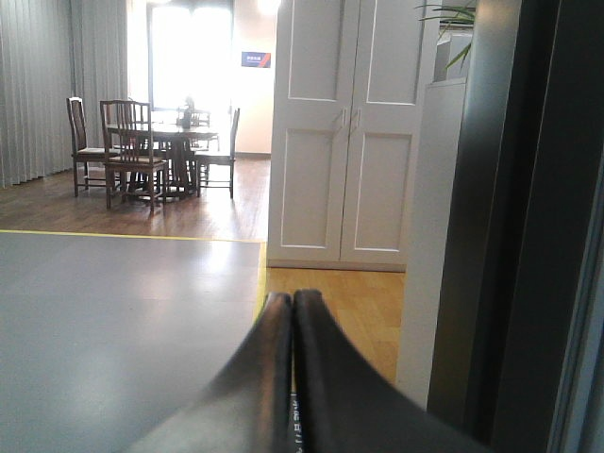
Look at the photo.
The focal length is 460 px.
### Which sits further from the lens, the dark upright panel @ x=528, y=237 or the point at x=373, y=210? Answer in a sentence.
Ranking the point at x=373, y=210 and the dark upright panel @ x=528, y=237 by depth, the farther comes out as the point at x=373, y=210.

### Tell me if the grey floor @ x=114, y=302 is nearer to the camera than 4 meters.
yep

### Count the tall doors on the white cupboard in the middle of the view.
two

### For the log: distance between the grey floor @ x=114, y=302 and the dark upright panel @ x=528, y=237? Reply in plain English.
Straight-line distance, the grey floor @ x=114, y=302 to the dark upright panel @ x=528, y=237: 2.33 meters.

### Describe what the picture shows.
A low view across a room with a grey floor area edged in yellow, a tall white cupboard, a dark table with chairs by a bright window, and a dark upright panel on the right, with the blurry dark gripper in the foreground.

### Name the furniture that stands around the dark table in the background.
dark wooden chairs

